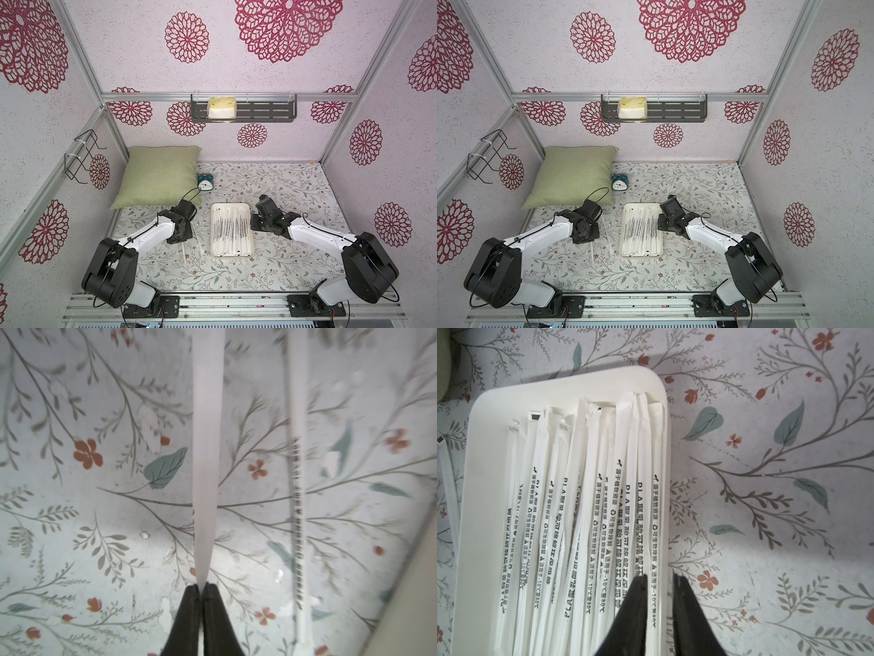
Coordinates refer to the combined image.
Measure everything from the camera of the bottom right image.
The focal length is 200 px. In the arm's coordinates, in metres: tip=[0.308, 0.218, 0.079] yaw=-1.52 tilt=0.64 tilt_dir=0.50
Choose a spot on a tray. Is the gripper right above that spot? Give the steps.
Tray: pixel (477, 487)
Spot straight below the gripper: (685, 553)
Offset right in the picture: about -0.190 m
Offset up in the picture: about 0.049 m
Picture right, in the arm's axes = (cos(yaw), sin(yaw)) = (cos(-1.52), sin(-1.52)) = (0.051, -0.999)
Picture up, in the arm's axes = (-sin(yaw), cos(yaw)) = (0.999, 0.051)
Move = offset right * picture right + offset up * picture up = -0.190 * (0.051, -0.999) + 0.049 * (0.999, 0.051) = (0.039, 0.192) m
Goal = tip + move = (0.308, 0.218) + (0.039, 0.192) = (0.347, 0.410) m
Distance to move = sqrt(0.039^2 + 0.192^2) = 0.196 m
Lined up (within 0.02 m)? 0.196 >= 0.02, so no
